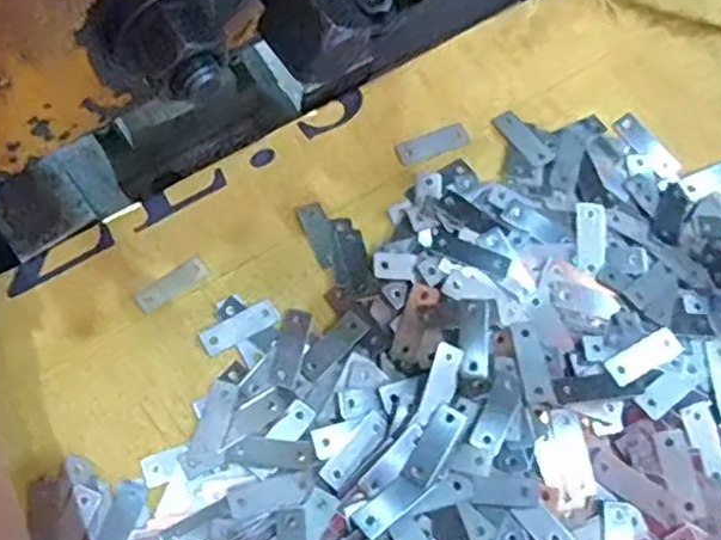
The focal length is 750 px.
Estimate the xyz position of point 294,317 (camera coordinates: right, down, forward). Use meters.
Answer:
(-0.030, 0.021, 0.332)

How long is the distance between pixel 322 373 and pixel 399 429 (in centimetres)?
4.1

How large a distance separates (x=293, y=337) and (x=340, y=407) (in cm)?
3.8

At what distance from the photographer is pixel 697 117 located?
396mm

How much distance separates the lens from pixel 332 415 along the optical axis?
0.32 meters

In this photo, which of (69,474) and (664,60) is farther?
(664,60)

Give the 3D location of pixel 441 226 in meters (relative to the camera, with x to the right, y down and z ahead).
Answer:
(0.036, -0.020, 0.348)

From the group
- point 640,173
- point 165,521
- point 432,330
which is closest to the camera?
point 165,521

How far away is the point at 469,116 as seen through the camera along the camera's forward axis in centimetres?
37.9

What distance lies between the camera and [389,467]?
1.003 ft

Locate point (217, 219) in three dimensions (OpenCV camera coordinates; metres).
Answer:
(-0.067, -0.024, 0.344)

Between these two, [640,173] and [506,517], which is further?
[640,173]

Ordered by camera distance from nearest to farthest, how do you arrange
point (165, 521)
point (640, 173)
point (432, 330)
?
1. point (165, 521)
2. point (432, 330)
3. point (640, 173)

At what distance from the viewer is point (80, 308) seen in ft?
1.05

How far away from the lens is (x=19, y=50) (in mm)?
152

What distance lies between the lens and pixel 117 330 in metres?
0.32

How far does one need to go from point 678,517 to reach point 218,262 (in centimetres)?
22.0

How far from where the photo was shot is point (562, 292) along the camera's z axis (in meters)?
0.34

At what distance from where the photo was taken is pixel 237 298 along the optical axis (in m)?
0.33

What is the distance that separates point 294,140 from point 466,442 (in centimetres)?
15.9

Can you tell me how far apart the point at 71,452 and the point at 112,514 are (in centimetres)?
3.1

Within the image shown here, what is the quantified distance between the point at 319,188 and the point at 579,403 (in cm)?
15.0

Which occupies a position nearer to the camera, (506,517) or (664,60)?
(506,517)
